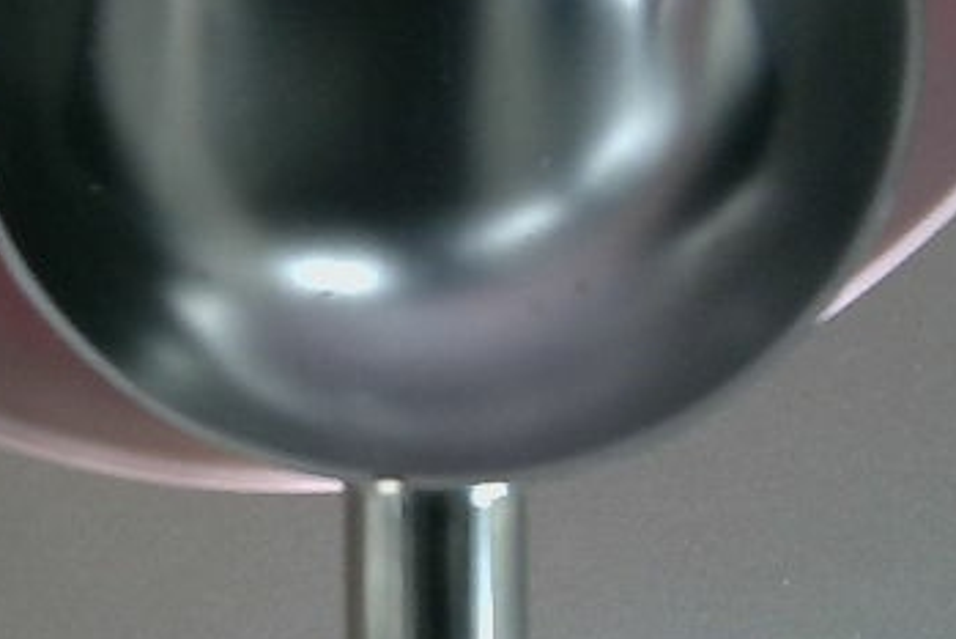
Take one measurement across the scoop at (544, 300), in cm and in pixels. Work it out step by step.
True size ≈ 7.8 cm
Edges: (49, 314), (826, 293)
Apparent size = sqrt((826 - 49)^2 + (314 - 293)^2) = 777 px
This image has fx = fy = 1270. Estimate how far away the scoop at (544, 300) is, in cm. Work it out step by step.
Distance from the camera = focal length * true size / apparent size = 1270 * 7.8 / 777 = 12.7 cm
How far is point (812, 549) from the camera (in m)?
0.265
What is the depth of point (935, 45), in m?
0.176
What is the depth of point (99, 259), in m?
0.129
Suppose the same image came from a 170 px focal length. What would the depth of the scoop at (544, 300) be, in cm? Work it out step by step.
Distance from the camera = focal length * true size / apparent size = 170 * 7.8 / 777 = 1.7 cm
